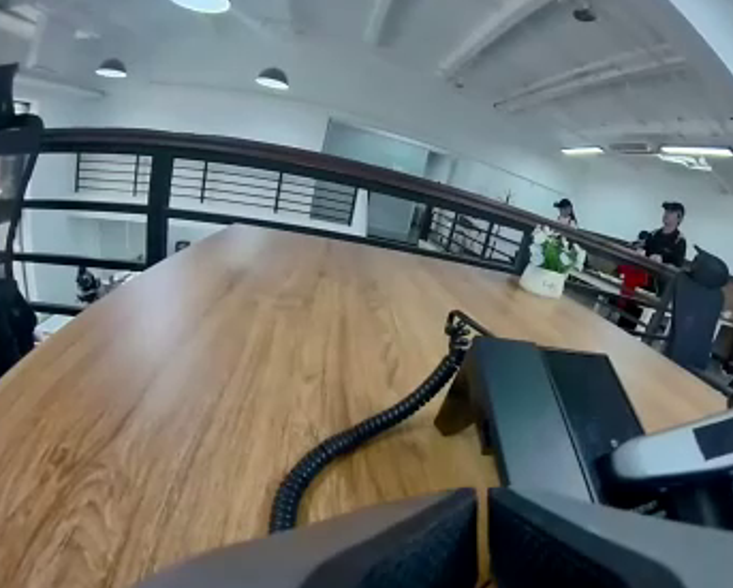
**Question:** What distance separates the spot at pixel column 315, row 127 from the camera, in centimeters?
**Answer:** 511.3 cm

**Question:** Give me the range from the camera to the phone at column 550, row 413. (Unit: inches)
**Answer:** 6.0 in

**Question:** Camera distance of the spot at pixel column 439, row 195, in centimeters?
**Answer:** 96.7 cm

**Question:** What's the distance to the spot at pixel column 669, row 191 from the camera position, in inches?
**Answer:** 137.9 in

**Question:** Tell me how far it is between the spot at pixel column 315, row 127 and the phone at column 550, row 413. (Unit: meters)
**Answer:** 5.751 m

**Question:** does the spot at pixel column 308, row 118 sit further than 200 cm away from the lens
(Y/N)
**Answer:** Y

